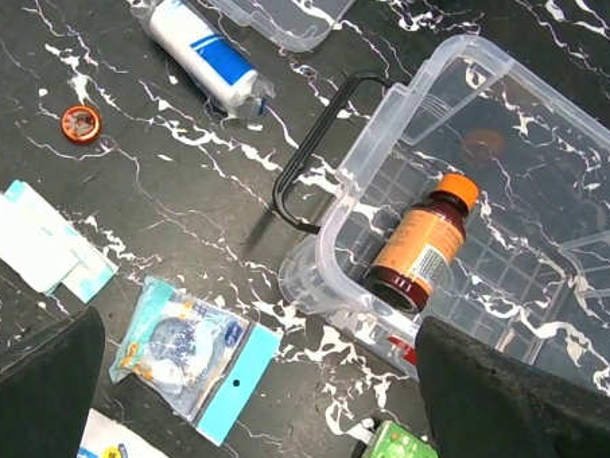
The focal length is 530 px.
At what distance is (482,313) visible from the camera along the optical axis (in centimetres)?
40.4

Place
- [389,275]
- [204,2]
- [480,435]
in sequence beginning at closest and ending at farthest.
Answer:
[480,435] < [389,275] < [204,2]

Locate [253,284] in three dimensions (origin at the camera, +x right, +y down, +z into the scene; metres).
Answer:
(-0.036, 0.039, 0.365)

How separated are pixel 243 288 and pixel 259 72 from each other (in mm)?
163

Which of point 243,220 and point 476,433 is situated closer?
point 476,433

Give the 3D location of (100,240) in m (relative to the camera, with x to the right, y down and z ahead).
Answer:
(-0.137, 0.008, 0.345)

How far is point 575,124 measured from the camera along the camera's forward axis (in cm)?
30.9

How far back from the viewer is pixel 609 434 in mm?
71

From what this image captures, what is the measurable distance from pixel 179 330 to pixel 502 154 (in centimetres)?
24.4

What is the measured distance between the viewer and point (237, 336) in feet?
1.12

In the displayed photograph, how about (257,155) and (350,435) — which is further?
(257,155)

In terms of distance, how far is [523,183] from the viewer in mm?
388

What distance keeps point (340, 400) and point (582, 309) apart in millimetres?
210

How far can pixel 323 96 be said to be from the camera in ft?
1.34

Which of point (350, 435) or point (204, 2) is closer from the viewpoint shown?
point (350, 435)

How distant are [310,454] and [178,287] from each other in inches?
5.67

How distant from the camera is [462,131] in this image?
0.37m

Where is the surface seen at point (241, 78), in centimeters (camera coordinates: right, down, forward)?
(-4.3, -10.2, 36.3)

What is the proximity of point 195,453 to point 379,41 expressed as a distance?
33.6 cm

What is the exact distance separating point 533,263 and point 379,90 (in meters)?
0.18

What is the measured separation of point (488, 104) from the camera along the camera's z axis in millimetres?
333

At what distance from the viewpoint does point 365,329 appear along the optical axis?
37.7 centimetres

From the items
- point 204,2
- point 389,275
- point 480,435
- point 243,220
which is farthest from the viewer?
point 204,2
